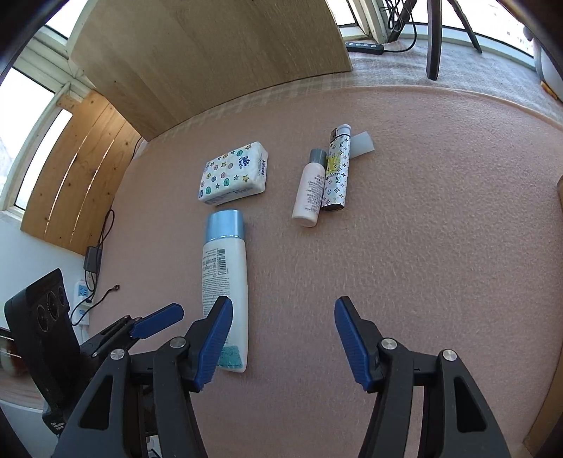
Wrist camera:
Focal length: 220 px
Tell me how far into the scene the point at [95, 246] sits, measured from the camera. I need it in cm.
roughly 44.5 centimetres

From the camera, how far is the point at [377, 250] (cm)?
roughly 15.1 centimetres

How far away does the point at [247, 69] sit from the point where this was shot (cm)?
roughly 25.8 centimetres

